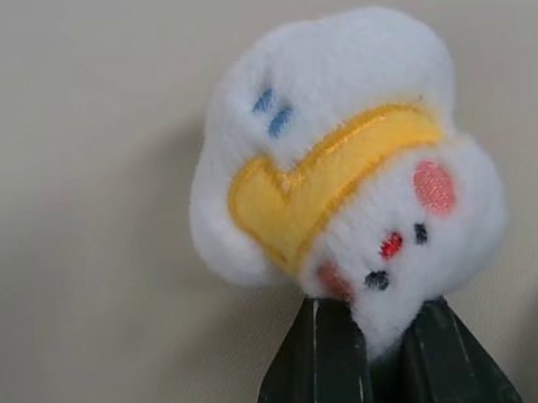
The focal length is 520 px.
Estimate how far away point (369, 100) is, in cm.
7.9
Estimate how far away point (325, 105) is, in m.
0.078
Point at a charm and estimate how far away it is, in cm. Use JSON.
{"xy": [343, 170], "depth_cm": 7.4}
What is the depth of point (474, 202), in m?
0.079
